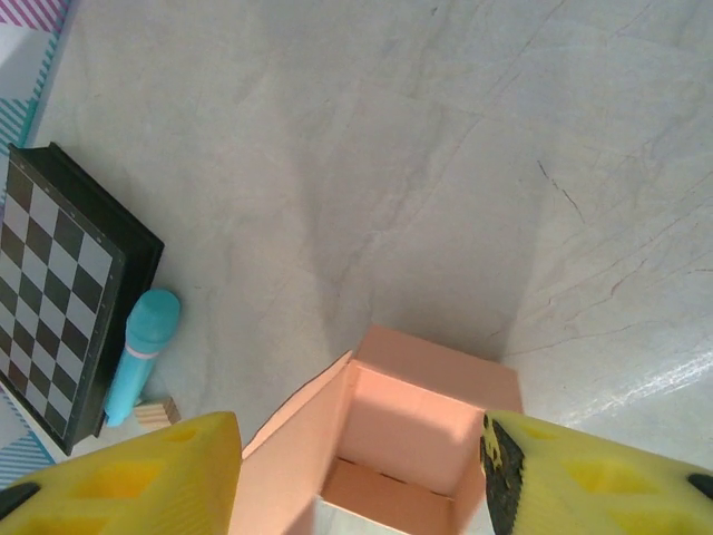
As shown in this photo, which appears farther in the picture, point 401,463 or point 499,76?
point 401,463

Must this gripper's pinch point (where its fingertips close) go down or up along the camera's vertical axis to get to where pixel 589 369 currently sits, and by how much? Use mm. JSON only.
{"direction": "down", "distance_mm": 29}

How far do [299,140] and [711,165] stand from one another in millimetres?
251

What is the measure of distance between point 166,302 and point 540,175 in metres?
0.342

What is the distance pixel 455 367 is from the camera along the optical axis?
0.899 feet

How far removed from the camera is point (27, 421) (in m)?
0.743

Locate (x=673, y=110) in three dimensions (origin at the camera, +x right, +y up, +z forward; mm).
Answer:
(166, 81, 223)

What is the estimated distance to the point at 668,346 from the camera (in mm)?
254

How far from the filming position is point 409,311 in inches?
12.81

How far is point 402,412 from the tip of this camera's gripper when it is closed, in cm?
25.0

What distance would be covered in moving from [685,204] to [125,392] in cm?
52.7

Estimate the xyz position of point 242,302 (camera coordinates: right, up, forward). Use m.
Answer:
(-0.100, -0.031, 0.402)

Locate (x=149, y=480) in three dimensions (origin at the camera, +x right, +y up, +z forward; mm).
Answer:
(-32, -34, 69)

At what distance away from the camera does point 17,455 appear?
717 millimetres

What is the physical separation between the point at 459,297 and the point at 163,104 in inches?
11.73

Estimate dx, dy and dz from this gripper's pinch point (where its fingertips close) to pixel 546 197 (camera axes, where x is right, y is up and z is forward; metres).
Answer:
(0.116, 0.078, 0.169)

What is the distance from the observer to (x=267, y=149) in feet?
1.123

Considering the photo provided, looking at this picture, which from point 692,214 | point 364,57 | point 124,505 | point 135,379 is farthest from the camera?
point 135,379

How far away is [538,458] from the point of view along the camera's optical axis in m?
0.069

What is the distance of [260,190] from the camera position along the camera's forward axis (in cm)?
35.6

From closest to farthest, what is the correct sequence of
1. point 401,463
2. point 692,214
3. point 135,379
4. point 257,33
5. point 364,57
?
point 692,214, point 364,57, point 257,33, point 401,463, point 135,379

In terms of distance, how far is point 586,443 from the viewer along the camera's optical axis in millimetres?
73

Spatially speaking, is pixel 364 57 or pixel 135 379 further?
pixel 135 379

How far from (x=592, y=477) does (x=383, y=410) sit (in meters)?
0.272

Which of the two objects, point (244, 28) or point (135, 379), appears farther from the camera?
point (135, 379)

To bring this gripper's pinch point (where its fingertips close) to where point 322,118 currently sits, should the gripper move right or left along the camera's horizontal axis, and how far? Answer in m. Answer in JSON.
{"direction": "left", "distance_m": 0.022}

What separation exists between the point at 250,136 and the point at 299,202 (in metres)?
0.066
